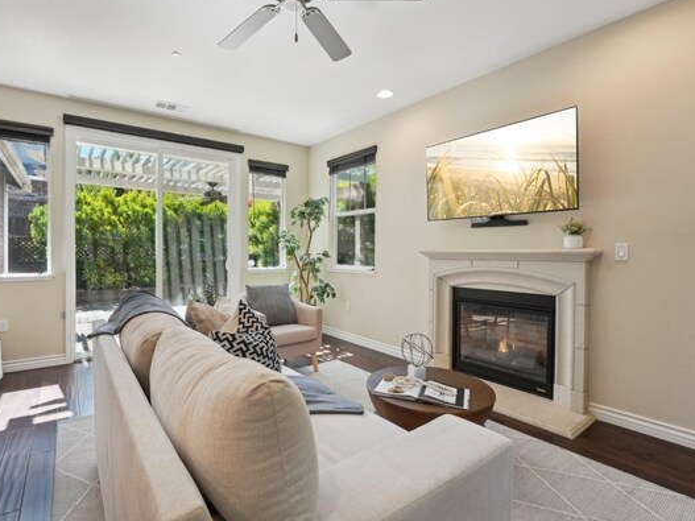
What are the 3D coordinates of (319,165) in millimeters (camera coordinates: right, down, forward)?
(-415, -1360, 5175)

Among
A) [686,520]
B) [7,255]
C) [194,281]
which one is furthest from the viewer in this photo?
[194,281]

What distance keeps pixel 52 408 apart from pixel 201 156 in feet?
10.00

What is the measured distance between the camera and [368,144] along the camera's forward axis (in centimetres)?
442

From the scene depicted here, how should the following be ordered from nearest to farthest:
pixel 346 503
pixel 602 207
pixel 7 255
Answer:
pixel 346 503
pixel 602 207
pixel 7 255

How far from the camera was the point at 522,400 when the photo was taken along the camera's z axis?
9.52ft

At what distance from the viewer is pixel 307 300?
486 centimetres

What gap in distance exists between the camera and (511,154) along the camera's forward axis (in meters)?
3.00

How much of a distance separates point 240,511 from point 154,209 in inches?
159

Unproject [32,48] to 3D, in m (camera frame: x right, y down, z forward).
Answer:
(-2.40, -1.61, 2.56)

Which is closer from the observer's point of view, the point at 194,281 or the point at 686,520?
the point at 686,520

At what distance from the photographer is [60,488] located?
5.66 feet

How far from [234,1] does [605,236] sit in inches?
114

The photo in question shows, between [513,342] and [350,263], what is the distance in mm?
2222

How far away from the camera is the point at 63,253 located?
11.3 ft

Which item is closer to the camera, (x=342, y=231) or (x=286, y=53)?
(x=286, y=53)

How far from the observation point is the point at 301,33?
255cm

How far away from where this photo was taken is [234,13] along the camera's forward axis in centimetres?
230

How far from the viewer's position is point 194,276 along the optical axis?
14.3 feet

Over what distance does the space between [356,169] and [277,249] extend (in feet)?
5.18

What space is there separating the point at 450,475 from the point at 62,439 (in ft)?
7.86

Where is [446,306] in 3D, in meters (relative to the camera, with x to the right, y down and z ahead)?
(0.92, 0.43, 3.56)

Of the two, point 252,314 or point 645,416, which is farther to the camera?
point 645,416
